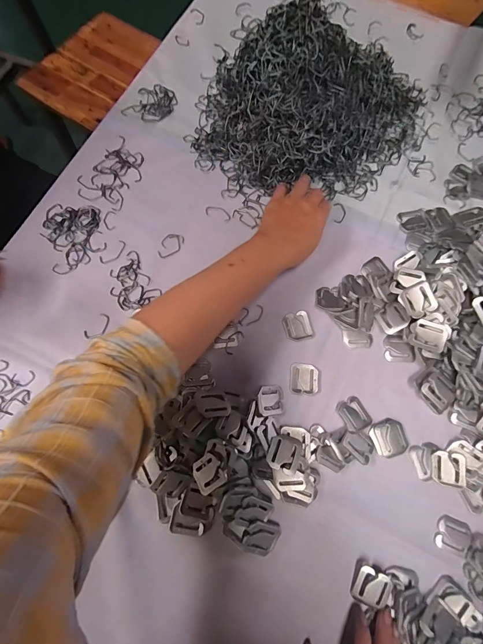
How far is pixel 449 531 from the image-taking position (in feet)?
1.228

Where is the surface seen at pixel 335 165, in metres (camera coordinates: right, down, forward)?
(0.137, -0.229, 0.480)

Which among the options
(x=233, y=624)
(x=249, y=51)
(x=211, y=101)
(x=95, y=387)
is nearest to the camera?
(x=95, y=387)

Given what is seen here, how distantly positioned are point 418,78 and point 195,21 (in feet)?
1.289

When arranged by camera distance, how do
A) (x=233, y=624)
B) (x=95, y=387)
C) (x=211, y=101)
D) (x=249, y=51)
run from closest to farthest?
(x=95, y=387)
(x=233, y=624)
(x=249, y=51)
(x=211, y=101)

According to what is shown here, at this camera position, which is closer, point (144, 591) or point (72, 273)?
point (144, 591)

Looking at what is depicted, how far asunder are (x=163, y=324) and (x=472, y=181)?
0.509 metres

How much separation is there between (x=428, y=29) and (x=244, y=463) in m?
0.789

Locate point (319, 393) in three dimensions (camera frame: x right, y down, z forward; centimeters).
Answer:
(9.9, 9.0, 41.5)

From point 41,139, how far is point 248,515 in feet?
5.704

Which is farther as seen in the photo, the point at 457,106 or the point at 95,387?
the point at 457,106

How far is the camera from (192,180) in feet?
1.598

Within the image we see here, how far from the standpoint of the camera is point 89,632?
1.114 feet

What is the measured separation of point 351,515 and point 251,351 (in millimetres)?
225

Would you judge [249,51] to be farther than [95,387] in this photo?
Yes

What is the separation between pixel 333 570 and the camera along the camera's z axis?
366 mm

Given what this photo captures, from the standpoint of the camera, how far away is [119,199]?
48.2cm

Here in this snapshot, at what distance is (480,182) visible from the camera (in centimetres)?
49.4

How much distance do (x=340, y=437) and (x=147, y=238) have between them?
0.365 metres

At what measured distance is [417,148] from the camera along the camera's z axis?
514mm

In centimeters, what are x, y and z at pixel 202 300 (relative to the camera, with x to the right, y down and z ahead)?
(-3.9, -2.1, 33.2)

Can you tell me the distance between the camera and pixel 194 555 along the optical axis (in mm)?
364

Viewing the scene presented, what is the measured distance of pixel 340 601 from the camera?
0.356 meters
